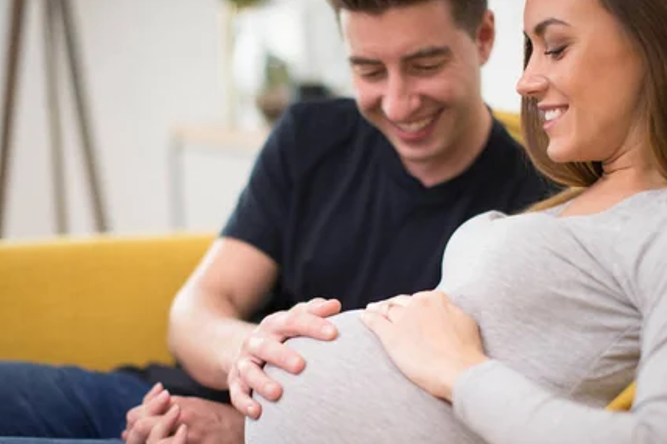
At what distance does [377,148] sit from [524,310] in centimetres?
67

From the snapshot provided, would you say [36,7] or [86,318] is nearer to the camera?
[86,318]

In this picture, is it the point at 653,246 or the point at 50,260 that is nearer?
the point at 653,246

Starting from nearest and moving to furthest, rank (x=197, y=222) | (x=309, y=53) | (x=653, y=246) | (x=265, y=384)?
1. (x=653, y=246)
2. (x=265, y=384)
3. (x=309, y=53)
4. (x=197, y=222)

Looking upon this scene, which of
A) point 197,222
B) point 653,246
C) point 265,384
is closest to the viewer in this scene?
point 653,246

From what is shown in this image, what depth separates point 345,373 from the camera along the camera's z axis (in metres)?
1.00

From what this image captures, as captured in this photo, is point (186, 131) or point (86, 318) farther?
point (186, 131)

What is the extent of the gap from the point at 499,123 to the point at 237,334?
548 mm

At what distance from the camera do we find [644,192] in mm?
1008

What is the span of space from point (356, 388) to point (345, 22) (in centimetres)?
71

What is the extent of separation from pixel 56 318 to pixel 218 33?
2563 millimetres

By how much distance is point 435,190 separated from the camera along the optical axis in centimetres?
150

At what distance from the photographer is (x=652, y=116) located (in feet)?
3.25

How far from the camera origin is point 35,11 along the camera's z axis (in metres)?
3.87

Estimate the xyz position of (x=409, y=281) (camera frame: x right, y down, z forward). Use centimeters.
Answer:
(12, 9, 147)

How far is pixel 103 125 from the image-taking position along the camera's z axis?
13.4ft

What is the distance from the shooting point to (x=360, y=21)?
1472 millimetres

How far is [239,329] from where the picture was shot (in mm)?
1439

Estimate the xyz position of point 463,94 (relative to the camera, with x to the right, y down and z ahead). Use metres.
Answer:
(0.21, -0.20, 1.50)

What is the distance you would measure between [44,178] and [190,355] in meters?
2.75

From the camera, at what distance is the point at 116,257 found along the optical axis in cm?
177

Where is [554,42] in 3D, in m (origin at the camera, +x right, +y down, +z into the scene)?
(0.24, -0.19, 1.03)

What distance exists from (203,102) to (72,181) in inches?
25.5
